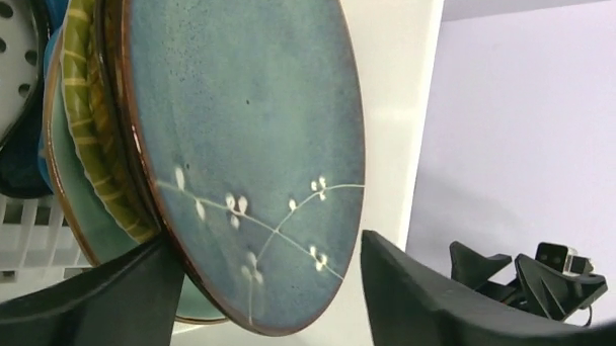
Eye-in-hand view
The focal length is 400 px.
Input: Hooking the teal plate @ (107, 242) and towing it leftward across the picture would take it which way, away from the centre or toward the centre?
[a] toward the centre [b] away from the centre
Output: [b] away from the centre
Input: Suppose the photo fades out column by column, beginning on the left. Is the yellow woven-look plate @ (76, 29) gone before the middle of the picture?
[a] no [b] yes
Output: [b] yes
Input: If the robot shifts sideways to the camera's right, does it go away from or toward the yellow woven-look plate @ (76, 29)?
[a] away from [b] toward
Output: [a] away from
